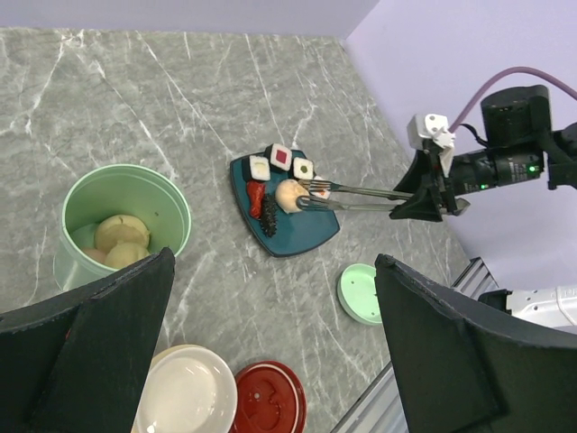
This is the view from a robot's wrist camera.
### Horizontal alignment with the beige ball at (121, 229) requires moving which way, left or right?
left

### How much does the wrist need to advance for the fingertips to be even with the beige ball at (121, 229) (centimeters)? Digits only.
15.2

